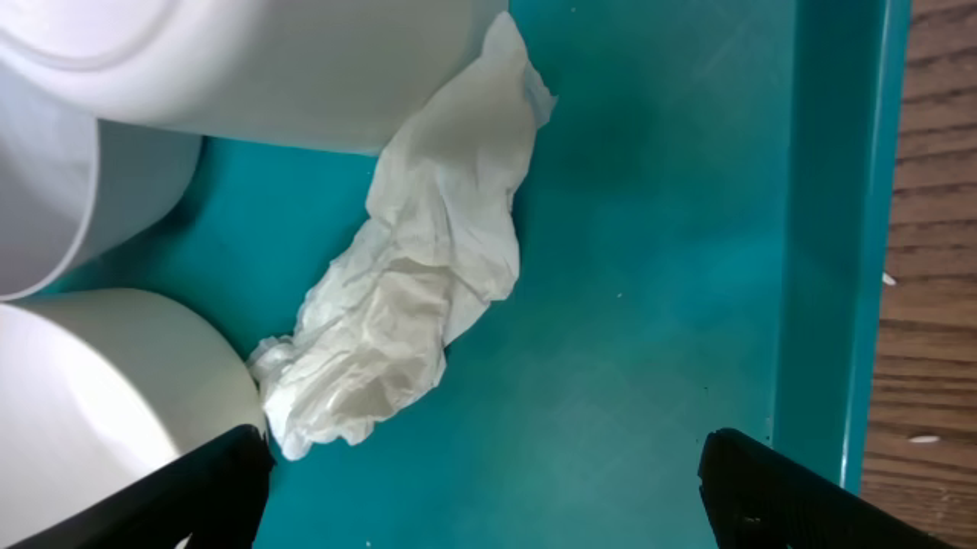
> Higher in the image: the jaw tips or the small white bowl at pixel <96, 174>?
the small white bowl at pixel <96, 174>
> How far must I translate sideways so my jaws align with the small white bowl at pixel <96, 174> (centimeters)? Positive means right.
-9
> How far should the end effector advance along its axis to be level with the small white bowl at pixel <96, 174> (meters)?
0.04
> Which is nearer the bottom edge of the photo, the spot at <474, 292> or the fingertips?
the fingertips
